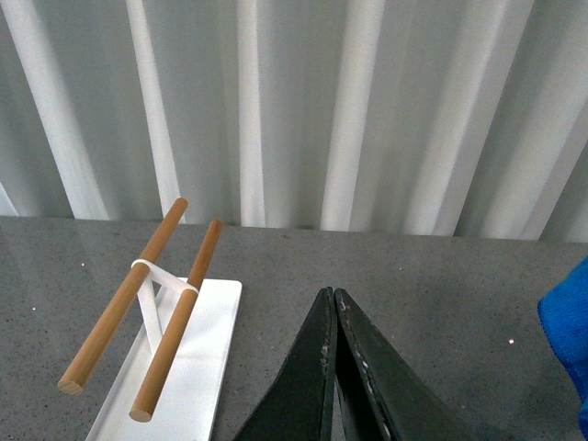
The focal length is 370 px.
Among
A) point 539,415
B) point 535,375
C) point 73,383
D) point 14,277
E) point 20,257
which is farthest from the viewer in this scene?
point 20,257

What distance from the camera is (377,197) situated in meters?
0.663

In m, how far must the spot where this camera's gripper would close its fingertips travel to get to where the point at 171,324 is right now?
0.239

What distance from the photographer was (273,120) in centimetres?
54.9

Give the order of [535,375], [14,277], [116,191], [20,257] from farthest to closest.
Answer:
[116,191] → [20,257] → [14,277] → [535,375]

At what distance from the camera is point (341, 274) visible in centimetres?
55.8

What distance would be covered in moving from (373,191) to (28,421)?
1.794 feet

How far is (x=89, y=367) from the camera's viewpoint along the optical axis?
24.3 cm

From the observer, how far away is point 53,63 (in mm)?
503

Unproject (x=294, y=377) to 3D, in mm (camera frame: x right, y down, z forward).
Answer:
(0, 27, 66)

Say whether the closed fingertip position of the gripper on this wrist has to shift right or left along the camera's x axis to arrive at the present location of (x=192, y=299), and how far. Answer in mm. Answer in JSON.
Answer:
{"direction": "left", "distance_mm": 102}

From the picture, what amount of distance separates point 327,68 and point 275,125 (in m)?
0.114

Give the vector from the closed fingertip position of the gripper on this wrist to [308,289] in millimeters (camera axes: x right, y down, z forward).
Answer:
(12, 70, 421)

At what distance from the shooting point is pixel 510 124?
584mm

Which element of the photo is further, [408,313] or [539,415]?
[408,313]

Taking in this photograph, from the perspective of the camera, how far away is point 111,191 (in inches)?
25.14

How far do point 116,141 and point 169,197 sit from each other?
4.99 inches

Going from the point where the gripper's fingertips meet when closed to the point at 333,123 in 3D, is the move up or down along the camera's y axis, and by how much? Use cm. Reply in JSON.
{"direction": "up", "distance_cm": 18.1}

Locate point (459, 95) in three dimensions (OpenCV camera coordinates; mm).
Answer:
(243, -191, 532)

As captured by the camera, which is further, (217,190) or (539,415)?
(217,190)

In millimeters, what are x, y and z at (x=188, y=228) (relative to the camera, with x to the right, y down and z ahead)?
(-185, 4, 651)

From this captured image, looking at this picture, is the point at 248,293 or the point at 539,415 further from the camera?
the point at 248,293

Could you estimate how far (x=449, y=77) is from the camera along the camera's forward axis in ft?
1.756

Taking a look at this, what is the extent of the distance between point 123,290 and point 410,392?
286mm

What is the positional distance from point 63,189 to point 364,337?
73.4 centimetres

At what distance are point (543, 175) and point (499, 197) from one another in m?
0.079

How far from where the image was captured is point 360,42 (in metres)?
0.494
